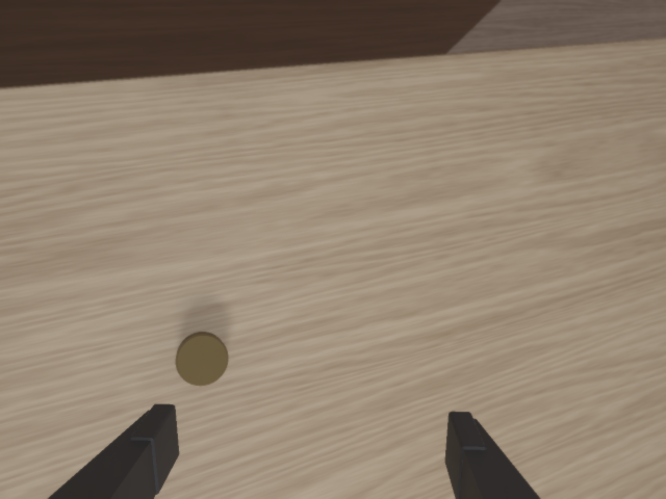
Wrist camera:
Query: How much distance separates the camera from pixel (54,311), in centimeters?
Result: 27.2 centimeters
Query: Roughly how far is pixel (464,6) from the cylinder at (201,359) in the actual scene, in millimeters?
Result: 970 millimeters
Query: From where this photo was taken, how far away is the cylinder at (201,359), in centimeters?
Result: 27.0 centimeters
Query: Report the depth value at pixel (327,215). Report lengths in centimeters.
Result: 32.7 centimeters
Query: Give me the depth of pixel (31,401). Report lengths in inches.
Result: 10.4 inches
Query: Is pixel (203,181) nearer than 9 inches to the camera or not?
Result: no
